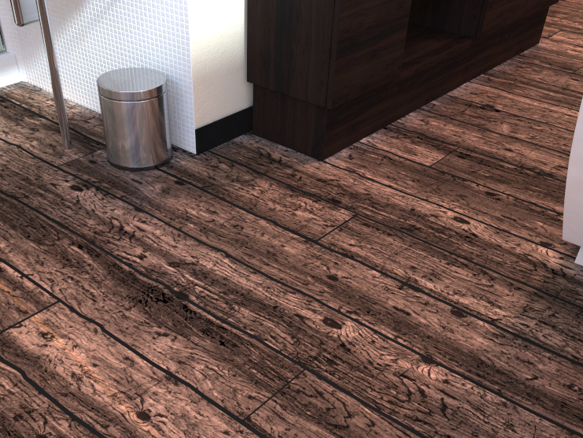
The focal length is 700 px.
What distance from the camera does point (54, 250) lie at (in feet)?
6.18

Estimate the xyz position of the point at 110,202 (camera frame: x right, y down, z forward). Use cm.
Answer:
(-55, -5, 210)

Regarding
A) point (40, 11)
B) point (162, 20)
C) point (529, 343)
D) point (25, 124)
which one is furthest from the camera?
point (25, 124)

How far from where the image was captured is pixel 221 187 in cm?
221

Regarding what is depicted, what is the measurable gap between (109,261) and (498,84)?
1978mm

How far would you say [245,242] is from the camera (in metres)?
1.95

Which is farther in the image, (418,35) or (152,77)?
(418,35)

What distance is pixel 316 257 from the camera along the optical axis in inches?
75.0

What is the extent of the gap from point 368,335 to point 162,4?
122cm

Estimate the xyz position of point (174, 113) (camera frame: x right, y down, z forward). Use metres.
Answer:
(-0.40, -0.36, 2.37)

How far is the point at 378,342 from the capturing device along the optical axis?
1.63 m

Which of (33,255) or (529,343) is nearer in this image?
(529,343)

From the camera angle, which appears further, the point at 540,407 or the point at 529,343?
the point at 529,343

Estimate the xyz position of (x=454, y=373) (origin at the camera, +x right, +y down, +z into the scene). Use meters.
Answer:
(0.36, 0.35, 1.55)

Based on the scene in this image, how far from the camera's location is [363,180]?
2286mm

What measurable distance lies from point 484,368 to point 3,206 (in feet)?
4.71

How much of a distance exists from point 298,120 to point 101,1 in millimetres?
771

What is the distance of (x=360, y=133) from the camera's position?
8.28ft

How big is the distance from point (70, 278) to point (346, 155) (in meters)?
1.07

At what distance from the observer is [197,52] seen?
221 centimetres

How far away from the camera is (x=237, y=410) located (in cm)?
144

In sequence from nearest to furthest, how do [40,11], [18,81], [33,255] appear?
[33,255], [40,11], [18,81]

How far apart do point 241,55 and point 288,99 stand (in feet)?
0.72
